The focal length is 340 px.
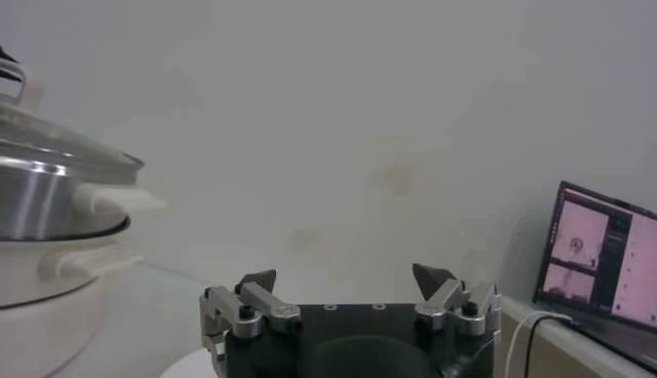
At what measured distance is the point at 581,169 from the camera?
0.778 metres

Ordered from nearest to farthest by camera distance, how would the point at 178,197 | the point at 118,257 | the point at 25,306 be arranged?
the point at 25,306
the point at 118,257
the point at 178,197

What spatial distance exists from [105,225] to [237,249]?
377mm

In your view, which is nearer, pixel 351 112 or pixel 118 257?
pixel 118 257

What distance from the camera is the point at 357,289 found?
28.60 inches

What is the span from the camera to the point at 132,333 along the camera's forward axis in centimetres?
44.2

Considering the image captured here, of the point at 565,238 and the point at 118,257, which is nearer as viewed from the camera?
the point at 118,257

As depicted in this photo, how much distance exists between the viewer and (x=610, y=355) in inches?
18.90

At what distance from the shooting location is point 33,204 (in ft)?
0.852

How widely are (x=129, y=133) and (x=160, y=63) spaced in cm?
15.1

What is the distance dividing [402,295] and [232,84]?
57.3 cm

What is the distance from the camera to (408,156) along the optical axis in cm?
72.8

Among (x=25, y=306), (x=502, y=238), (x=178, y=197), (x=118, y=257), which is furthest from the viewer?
(x=502, y=238)

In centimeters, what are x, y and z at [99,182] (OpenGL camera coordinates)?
(-21.3, 1.2, -30.7)

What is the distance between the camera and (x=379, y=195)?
724 mm

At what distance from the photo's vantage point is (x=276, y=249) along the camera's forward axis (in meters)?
0.702

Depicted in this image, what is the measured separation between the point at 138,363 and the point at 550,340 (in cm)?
57.1

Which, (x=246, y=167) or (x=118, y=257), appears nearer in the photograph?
(x=118, y=257)

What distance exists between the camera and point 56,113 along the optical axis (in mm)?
642

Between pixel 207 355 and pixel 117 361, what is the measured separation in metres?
0.098

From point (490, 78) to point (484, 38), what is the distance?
0.087 m

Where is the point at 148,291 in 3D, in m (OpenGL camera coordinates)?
(-0.310, -0.162, -0.569)

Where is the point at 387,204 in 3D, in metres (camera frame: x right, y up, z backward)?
(0.121, -0.020, -0.727)
